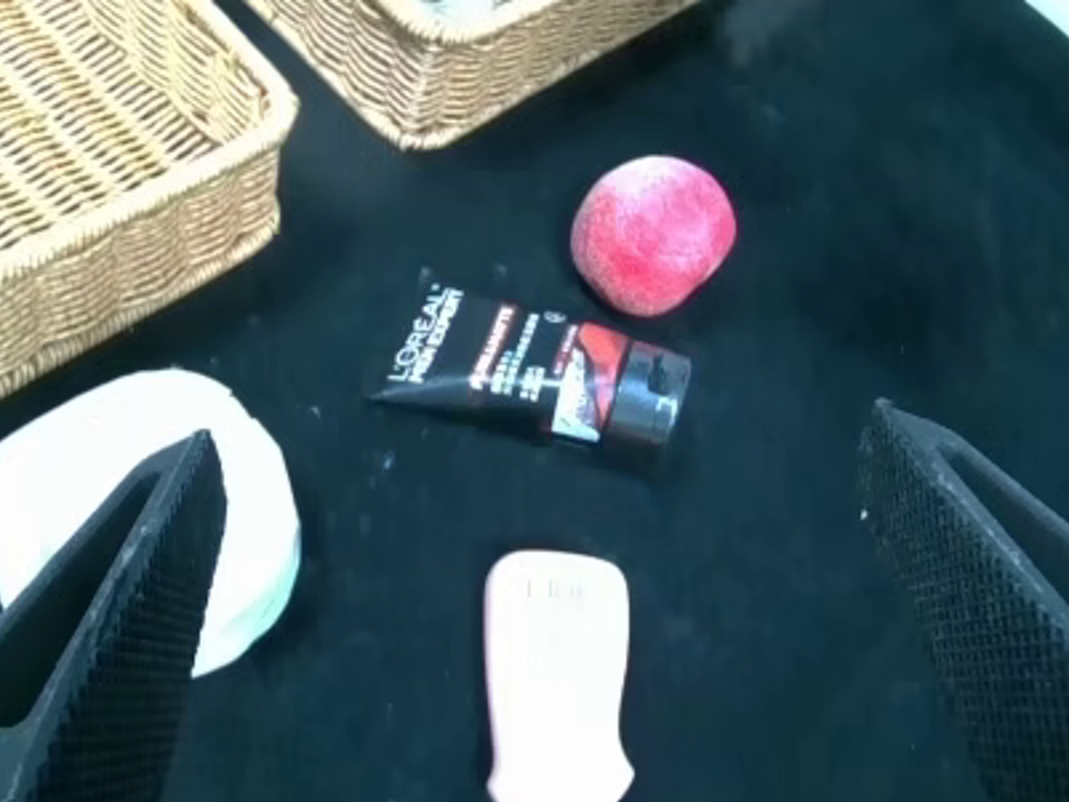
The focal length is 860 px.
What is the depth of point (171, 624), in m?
0.10
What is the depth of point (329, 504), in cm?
33.7
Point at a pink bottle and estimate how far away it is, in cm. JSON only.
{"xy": [553, 699], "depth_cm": 29.9}
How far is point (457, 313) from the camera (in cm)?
37.7
